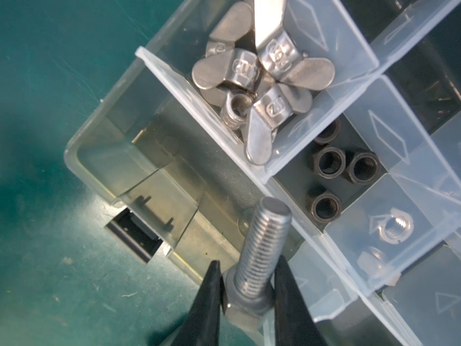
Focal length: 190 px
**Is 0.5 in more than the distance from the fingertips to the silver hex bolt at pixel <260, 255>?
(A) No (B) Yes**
A

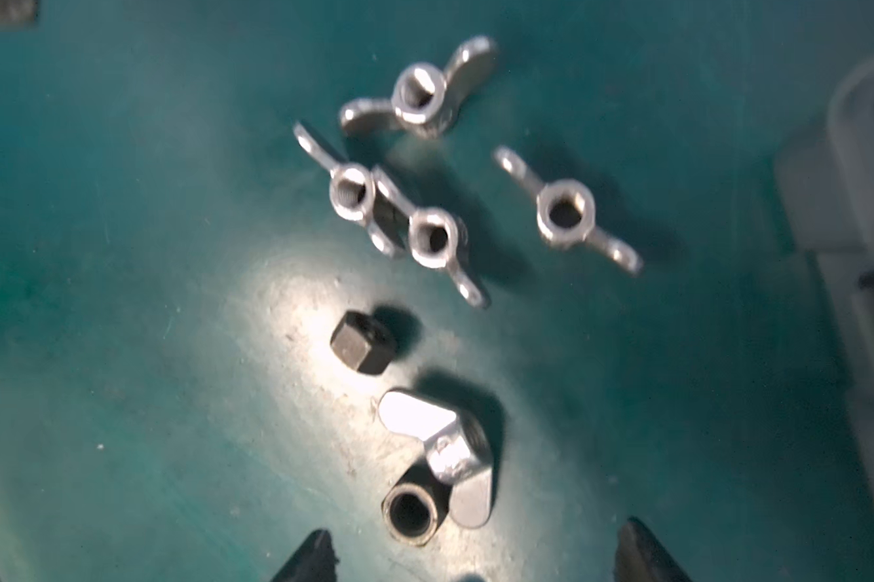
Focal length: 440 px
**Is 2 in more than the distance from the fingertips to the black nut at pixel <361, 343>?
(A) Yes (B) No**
B

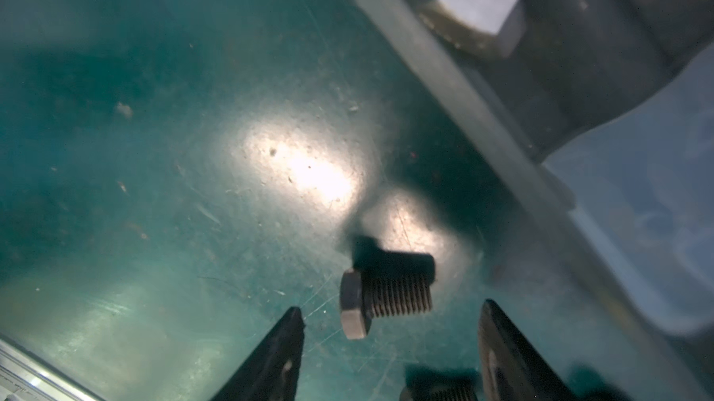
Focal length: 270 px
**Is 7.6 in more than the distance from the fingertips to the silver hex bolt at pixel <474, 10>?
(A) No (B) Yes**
B

